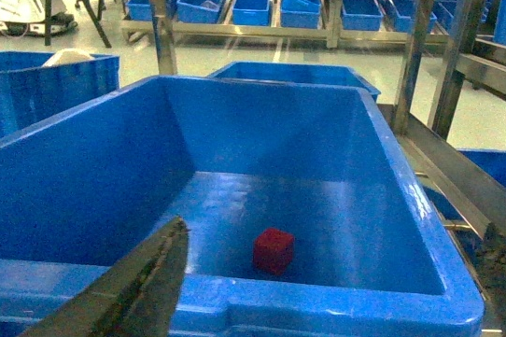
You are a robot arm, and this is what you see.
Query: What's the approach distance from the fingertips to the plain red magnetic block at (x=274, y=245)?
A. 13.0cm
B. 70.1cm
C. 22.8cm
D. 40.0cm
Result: C. 22.8cm
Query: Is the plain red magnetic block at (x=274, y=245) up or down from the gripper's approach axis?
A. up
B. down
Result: B. down
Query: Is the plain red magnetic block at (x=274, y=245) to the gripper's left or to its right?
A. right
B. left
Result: B. left
